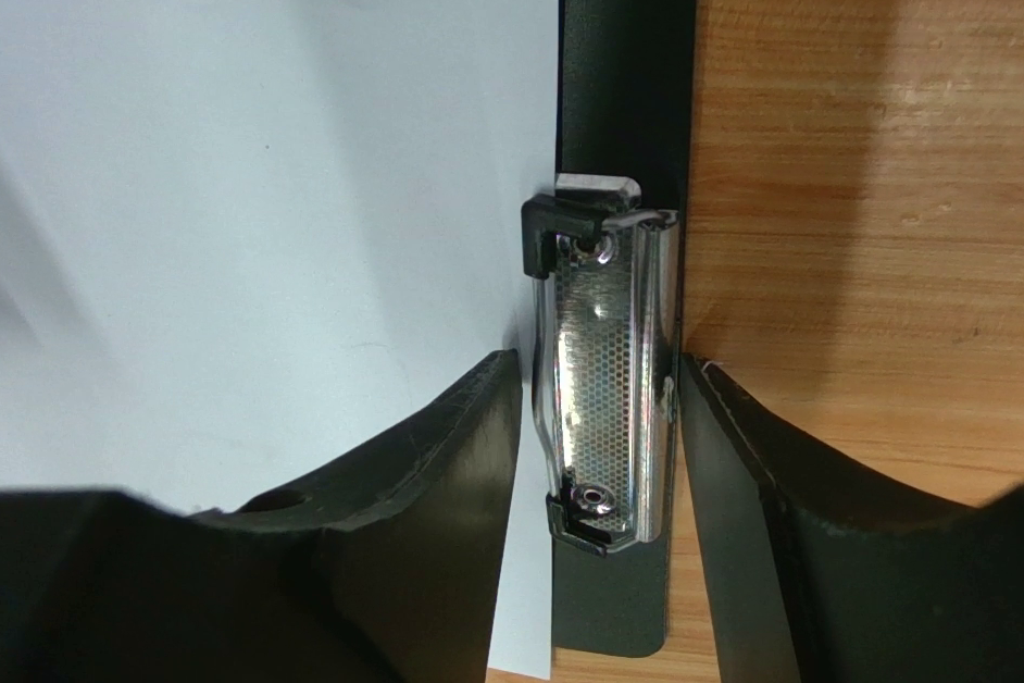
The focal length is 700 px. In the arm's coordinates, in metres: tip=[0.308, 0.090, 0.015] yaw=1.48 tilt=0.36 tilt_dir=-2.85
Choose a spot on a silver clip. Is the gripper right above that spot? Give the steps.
Silver clip: at (607, 373)
Going straight down, the gripper lands at: (604, 369)
Gap right in the picture ≈ 0.002 m
Gap up in the picture ≈ 0.002 m
Picture right, in the arm's axes = (cos(yaw), sin(yaw)) = (cos(1.48), sin(1.48)) = (0.091, 0.996)
Picture up, in the arm's axes = (-sin(yaw), cos(yaw)) = (-0.996, 0.091)
Move = gap right × picture right + gap up × picture up = 0.002 × (0.091, 0.996) + 0.002 × (-0.996, 0.091) = (-0.002, 0.002) m
New position = tip + move = (0.308, 0.090) + (-0.002, 0.002) = (0.306, 0.092) m
Length of the move = √((-0.002)² + 0.002²) = 0.003 m
Lined up (within 0.02 m)? 0.003 < 0.02, so yes
